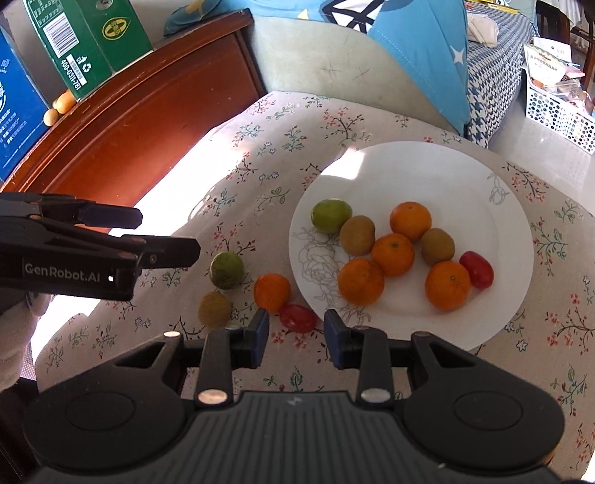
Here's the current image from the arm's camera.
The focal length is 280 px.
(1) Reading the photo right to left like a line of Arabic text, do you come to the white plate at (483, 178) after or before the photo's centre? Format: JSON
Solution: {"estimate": "before"}
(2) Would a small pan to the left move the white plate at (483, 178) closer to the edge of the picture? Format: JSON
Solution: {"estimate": "yes"}
